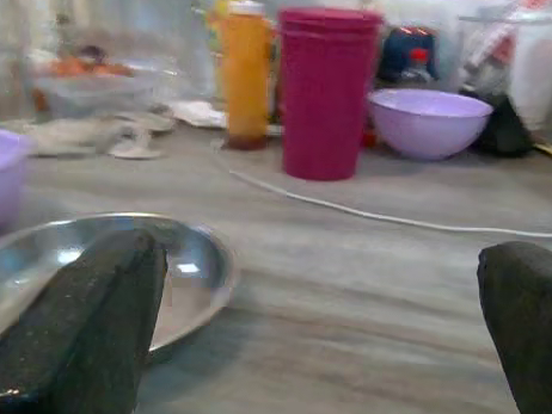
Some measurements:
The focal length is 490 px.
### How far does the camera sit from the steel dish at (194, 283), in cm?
29.6 cm

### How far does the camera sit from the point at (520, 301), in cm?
8.3 cm

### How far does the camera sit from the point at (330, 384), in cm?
23.5 cm

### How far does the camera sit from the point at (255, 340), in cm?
26.4 cm

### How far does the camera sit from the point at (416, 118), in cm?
52.0 cm

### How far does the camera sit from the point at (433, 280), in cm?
32.3 cm

